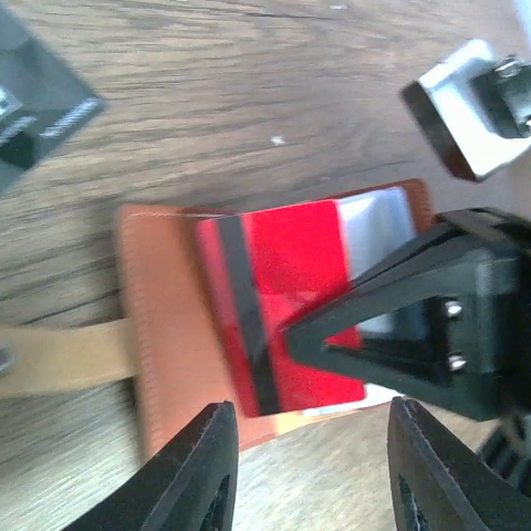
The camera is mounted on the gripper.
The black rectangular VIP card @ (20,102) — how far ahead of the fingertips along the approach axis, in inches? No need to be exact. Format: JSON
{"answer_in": 4}
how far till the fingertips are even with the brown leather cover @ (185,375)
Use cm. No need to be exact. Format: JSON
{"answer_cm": 6}
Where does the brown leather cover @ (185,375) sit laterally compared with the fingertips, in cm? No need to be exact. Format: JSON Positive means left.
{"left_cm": 5}
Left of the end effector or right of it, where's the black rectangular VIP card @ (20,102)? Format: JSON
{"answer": "left"}
